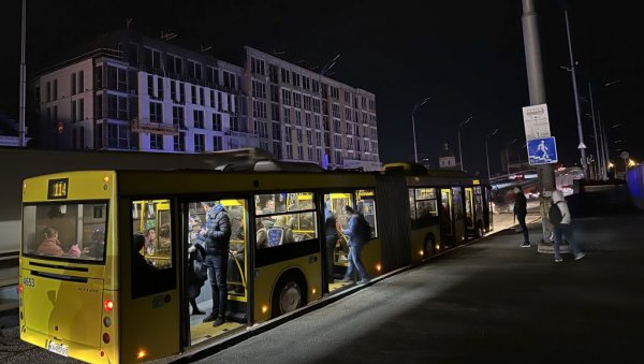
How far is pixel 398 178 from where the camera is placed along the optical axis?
39.5 ft

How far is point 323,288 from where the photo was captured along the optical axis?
877cm

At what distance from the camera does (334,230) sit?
31.7ft

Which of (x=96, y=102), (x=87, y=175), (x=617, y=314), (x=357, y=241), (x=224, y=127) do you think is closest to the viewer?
(x=87, y=175)

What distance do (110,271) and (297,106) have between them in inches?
2631

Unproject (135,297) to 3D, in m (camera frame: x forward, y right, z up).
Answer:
(5.30, -2.18, -1.36)

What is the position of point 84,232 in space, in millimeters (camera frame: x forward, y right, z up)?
(5613, -2948, -626)

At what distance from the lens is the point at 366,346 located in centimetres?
605

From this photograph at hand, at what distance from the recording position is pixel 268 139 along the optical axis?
210 ft

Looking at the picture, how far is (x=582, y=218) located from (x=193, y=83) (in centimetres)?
4241

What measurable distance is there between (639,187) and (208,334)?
30271 millimetres

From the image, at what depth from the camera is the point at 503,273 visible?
10.2 m

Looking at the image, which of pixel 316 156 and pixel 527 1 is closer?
pixel 527 1

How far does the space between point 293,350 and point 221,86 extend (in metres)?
53.8

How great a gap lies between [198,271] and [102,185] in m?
2.62

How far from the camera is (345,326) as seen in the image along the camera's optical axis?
22.9 feet

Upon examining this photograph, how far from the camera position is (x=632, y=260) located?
35.8 feet

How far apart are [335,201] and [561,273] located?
520 centimetres

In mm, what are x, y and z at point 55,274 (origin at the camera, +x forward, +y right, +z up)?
(5715, -3367, -1165)

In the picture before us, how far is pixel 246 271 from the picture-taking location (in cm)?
705

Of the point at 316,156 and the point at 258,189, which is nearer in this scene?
the point at 258,189

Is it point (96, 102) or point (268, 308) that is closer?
point (268, 308)

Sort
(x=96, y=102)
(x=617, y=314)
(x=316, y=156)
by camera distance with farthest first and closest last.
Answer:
(x=316, y=156) → (x=96, y=102) → (x=617, y=314)
